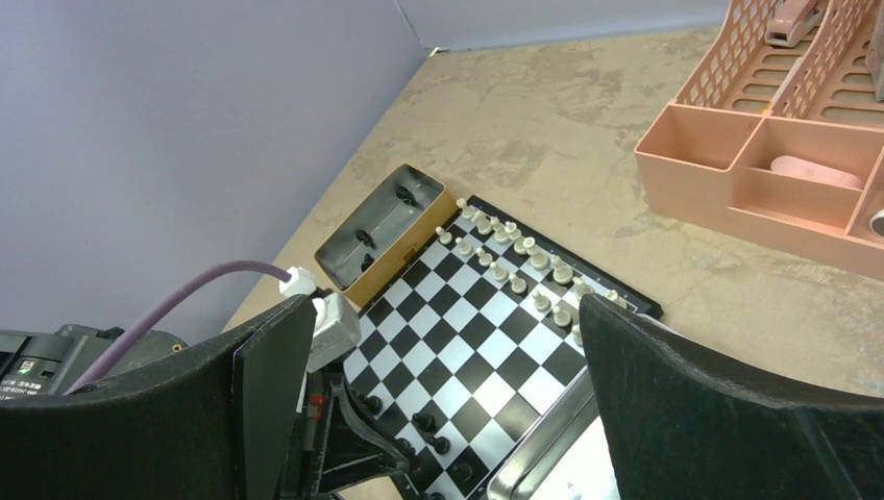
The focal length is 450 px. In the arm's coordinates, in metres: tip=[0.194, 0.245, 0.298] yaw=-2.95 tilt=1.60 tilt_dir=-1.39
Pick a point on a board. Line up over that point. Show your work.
Board: at (465, 358)
Where the gripper would land: (625, 489)
Offset right in the picture ~ -0.125 m
Offset up in the picture ~ 0.133 m
Picture right, in the arm's axes = (cos(yaw), sin(yaw)) = (cos(-2.95), sin(-2.95)) = (-0.982, -0.190)
Picture up, in the arm's axes = (-sin(yaw), cos(yaw)) = (0.190, -0.982)
Move = offset right * picture right + offset up * picture up = -0.125 * (-0.982, -0.190) + 0.133 * (0.190, -0.982) = (0.148, -0.107) m
Target = tip + move = (0.194, 0.245) + (0.148, -0.107) = (0.342, 0.138) m
Distance to move = sqrt(0.148**2 + (-0.107)**2) = 0.183 m
Already lined up (within 0.02 m)? 0.183 >= 0.02, so no
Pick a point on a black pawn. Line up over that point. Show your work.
Black pawn: at (424, 422)
Where the gripper would land: (625, 489)
Offset right in the picture ~ -0.169 m
Offset up in the picture ~ 0.076 m
Picture right, in the arm's axes = (cos(yaw), sin(yaw)) = (cos(-2.95), sin(-2.95)) = (-0.982, -0.190)
Picture up, in the arm's axes = (-sin(yaw), cos(yaw)) = (0.190, -0.982)
Move = offset right * picture right + offset up * picture up = -0.169 * (-0.982, -0.190) + 0.076 * (0.190, -0.982) = (0.180, -0.043) m
Target = tip + move = (0.194, 0.245) + (0.180, -0.043) = (0.374, 0.202) m
Distance to move = sqrt(0.180**2 + (-0.043)**2) = 0.185 m
Already lined up (within 0.02 m)? 0.185 >= 0.02, so no
